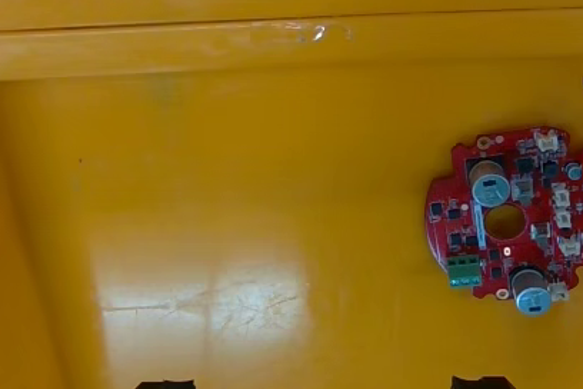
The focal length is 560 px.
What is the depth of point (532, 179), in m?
0.254
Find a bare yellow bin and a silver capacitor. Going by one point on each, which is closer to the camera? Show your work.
Bare yellow bin: at (240, 10), depth ≈ 16.9 cm
Silver capacitor: at (487, 182), depth ≈ 24.2 cm
Depths: 16.9 < 24.2
Answer: bare yellow bin
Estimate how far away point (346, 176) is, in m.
0.262
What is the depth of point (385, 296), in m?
0.287
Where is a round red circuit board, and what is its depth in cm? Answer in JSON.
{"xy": [530, 198], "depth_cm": 25.5}
